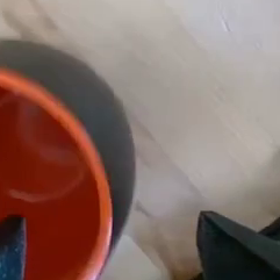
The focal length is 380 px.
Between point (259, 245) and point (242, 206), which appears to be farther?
point (242, 206)

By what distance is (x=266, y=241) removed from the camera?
0.088 metres

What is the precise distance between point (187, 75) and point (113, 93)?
40 mm

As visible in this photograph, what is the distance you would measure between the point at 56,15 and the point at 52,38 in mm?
12

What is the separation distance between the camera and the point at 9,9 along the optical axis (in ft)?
0.651

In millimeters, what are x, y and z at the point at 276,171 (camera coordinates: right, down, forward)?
(74, 18, 223)

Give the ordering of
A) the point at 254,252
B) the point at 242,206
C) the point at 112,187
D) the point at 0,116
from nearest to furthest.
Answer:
1. the point at 254,252
2. the point at 112,187
3. the point at 0,116
4. the point at 242,206

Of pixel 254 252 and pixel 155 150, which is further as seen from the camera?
pixel 155 150

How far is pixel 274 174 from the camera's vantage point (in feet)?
0.732

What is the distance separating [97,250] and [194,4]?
0.143m

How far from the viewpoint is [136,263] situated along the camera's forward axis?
9.06 inches

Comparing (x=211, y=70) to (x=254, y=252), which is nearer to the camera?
(x=254, y=252)

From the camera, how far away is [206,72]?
210 mm

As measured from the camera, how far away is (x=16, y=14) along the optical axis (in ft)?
0.653

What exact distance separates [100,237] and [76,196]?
101mm

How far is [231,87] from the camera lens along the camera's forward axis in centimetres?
21.3

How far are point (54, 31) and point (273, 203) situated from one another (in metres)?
0.155

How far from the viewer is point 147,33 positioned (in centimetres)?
20.5

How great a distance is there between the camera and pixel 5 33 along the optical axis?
0.201 meters

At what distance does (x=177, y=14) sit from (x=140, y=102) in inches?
1.90

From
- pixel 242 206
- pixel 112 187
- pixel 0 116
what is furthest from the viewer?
pixel 242 206

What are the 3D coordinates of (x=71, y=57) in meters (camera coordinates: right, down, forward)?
(-0.037, -0.044, 0.204)

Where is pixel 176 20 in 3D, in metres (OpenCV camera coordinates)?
(0.017, -0.061, 0.204)
